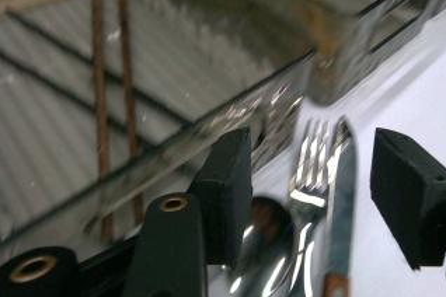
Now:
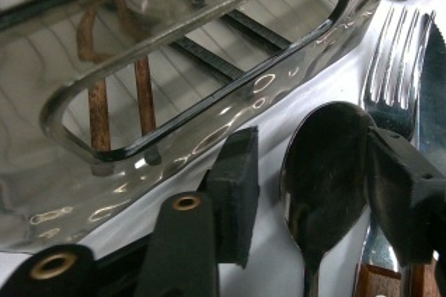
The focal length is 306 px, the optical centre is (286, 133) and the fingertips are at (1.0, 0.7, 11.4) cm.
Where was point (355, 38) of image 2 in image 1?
[287, 140]
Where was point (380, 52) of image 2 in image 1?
[304, 154]
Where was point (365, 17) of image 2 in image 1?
[293, 121]
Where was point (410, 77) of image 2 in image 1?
[326, 170]
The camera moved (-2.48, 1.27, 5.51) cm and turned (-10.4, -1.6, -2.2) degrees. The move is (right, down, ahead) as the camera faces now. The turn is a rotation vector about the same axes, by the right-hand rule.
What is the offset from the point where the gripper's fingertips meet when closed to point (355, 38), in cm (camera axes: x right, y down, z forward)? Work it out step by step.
Same point in image 1: (287, 140)
Lens distortion: small
With the camera's turn undone = (287, 140) rotated by (10.4, 1.6, 2.2) degrees = (296, 84)
Parallax in x = 296 - 355 = -59 px
Pixels from centre = 296 - 286 = 10 px
Depth = (focal length * move right - pixels from centre * move ahead) / parallax = (306 * (-2.48) - 10 * 5.51) / (-59) = (-758.88 - 55.1) / (-59) = -813.98 / (-59) = 13.8 cm
Right of the camera = (x - centre x) * depth / focal length = (355 - 286) * 13.8 / 306 = 3.1 cm
Down from the camera = (y - centre y) * depth / focal length = (38 - 133) * 13.8 / 306 = -4.3 cm
From the fingertips = (right, down, depth) - fingertips = (3.1, -4.3, 13.8) - (1.0, 0.7, 11.4) = (2.1, -5.0, 2.4) cm
If I closed now, would that point be between the fingertips? no
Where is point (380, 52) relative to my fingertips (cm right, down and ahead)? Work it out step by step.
Same point in image 1: (304, 154)
Lens distortion: small
With the camera's turn undone = (304, 154) rotated by (10.4, 1.6, 2.2) degrees = (313, 99)
Parallax in x = 313 - 380 = -67 px
Pixels from centre = 313 - 286 = 27 px
Depth = (focal length * move right - pixels from centre * move ahead) / parallax = (306 * (-2.48) - 27 * 5.51) / (-67) = (-758.88 - 148.77) / (-67) = -907.65 / (-67) = 13.5 cm
Right of the camera = (x - centre x) * depth / focal length = (380 - 286) * 13.5 / 306 = 4.1 cm
Down from the camera = (y - centre y) * depth / focal length = (52 - 133) * 13.5 / 306 = -3.6 cm
From the fingertips = (right, down, depth) - fingertips = (4.1, -3.6, 13.5) - (1.0, 0.7, 11.4) = (3.1, -4.3, 2.1) cm
If I closed now, would that point be between the fingertips? no
